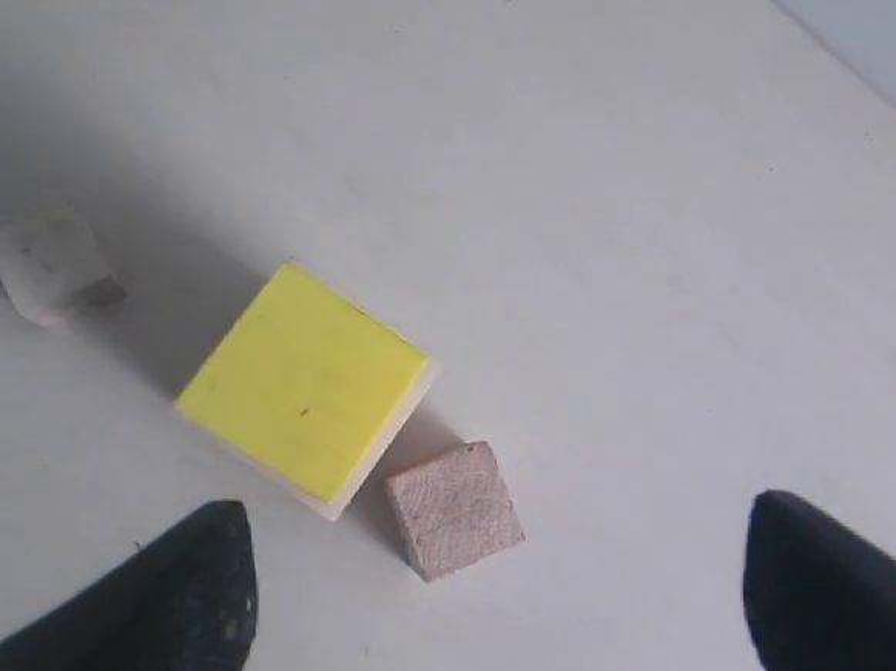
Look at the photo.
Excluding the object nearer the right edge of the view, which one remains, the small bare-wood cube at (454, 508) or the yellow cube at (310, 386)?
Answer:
The yellow cube.
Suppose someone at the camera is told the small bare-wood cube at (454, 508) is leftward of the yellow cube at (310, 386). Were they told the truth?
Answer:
No.
